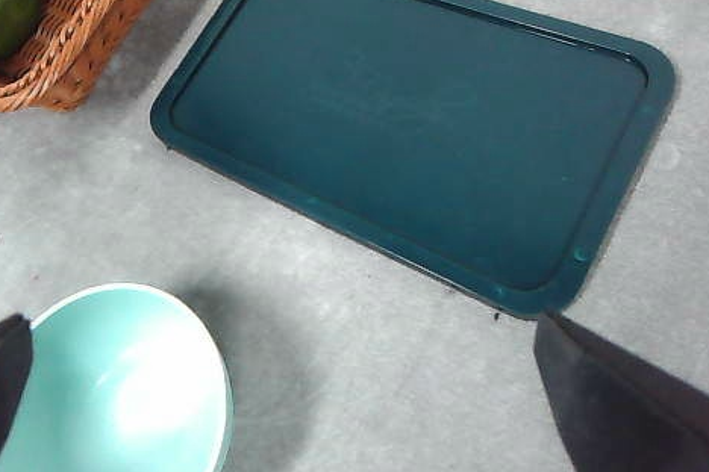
[request] Looking at the gripper, is the teal bowl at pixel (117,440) off to its left or its right?
[reply] Left.
[request] Find the depth of the teal bowl. Roughly is fine.
[reply] 359 mm.
[request] how far from the dark green tray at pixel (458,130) are the gripper tips right now
Roughly is fine.
[reply] 277 mm.
